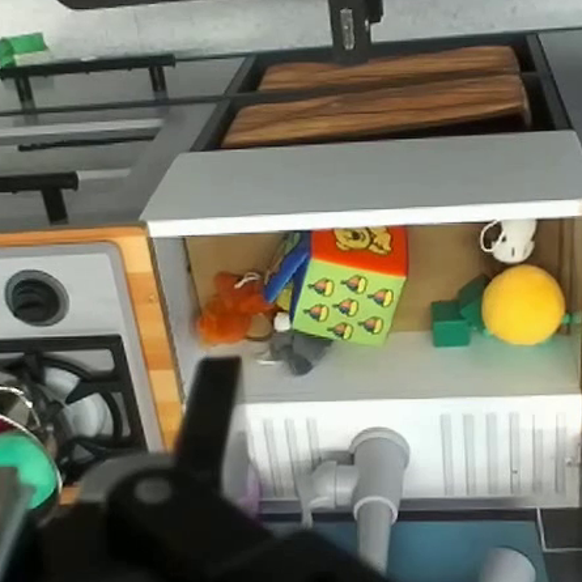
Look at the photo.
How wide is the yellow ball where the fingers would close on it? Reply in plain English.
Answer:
I'd say 7 centimeters.
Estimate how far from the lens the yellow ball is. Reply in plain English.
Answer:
It's about 79 centimeters away.
